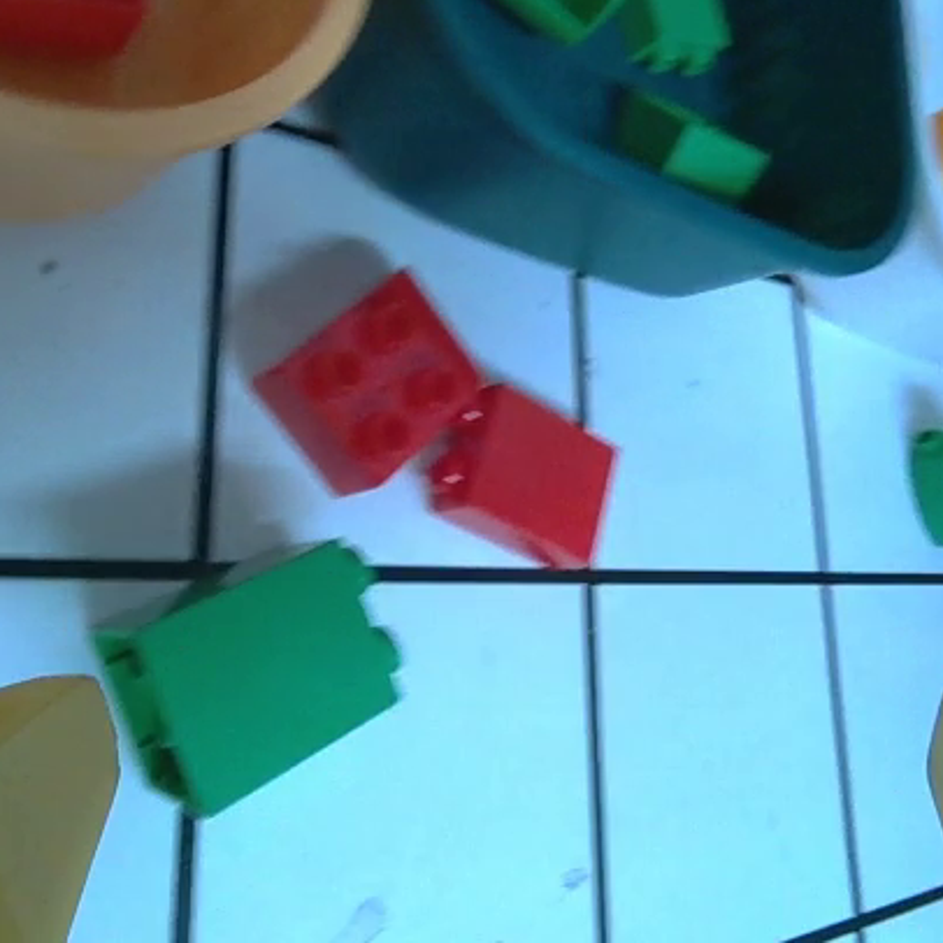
Would the lens need a shorter focus distance for the green plastic block located at x=268, y=665 than for the green lego located at x=660, y=131?
Answer: yes
Knock the red lego located at x=382, y=379 into the green lego located at x=660, y=131: which way does the green lego located at x=660, y=131 go on camera, left or right?
Answer: right
Is the claim 'the green lego located at x=660, y=131 is not on the right side of the photo' correct?
Answer: no
Advising a photographer using on-camera flash on two matching objects: which risks being overexposed, the green plastic block located at x=268, y=665 or the green lego located at x=660, y=131?
Answer: the green plastic block
If the gripper and the green plastic block located at x=268, y=665 were listed in the camera's left-to-right order, would the green plastic block located at x=268, y=665 come first?
Answer: yes
